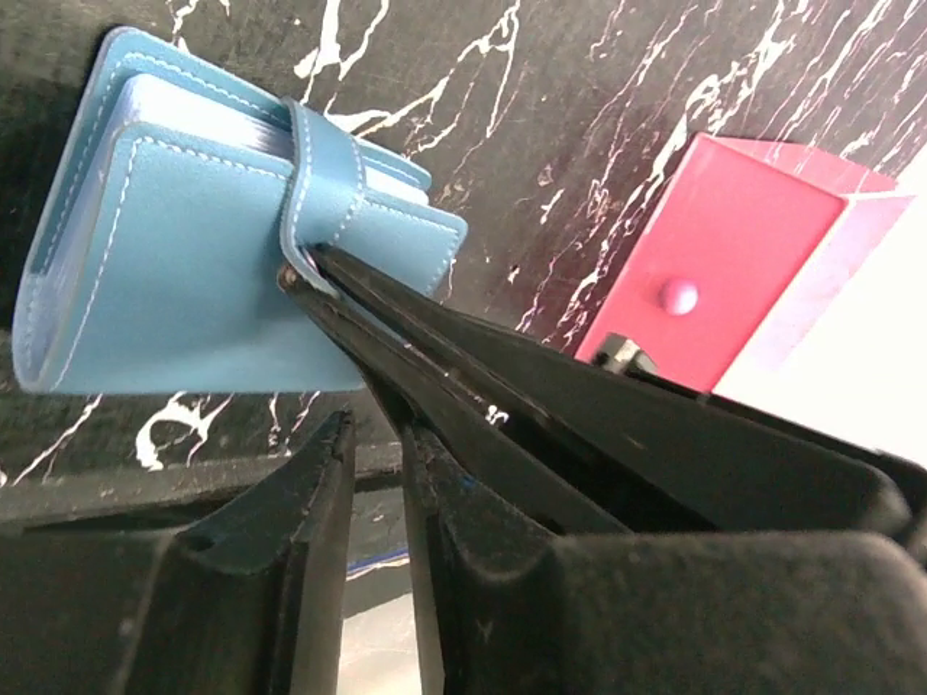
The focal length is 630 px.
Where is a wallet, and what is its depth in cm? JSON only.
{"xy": [215, 180], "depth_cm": 12.4}
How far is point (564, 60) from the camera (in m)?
0.212
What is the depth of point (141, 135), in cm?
11.1
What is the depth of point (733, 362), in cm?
31.2
